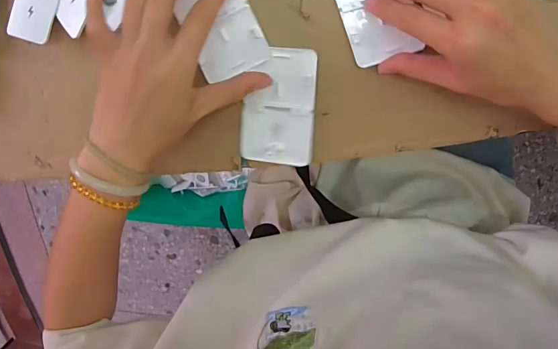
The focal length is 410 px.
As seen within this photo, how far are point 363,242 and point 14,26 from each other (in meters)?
0.354

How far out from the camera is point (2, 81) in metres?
0.329

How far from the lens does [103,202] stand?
0.275 metres

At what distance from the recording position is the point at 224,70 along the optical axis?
0.971 ft

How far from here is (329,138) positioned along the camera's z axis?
0.308 metres

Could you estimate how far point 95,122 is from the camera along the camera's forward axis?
26.5 cm

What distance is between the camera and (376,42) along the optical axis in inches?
10.70

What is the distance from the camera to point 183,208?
1093 mm

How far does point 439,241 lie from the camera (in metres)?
0.324

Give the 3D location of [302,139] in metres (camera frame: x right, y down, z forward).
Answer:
(0.018, -0.026, 0.304)

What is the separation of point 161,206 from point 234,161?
820 mm

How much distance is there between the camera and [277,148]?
1.022ft

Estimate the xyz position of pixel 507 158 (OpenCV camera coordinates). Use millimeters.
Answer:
(283, -9, 457)

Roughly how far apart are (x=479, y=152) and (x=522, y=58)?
0.865 feet

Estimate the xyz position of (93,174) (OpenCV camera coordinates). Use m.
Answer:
(-0.130, 0.004, 0.269)

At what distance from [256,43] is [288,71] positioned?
31mm
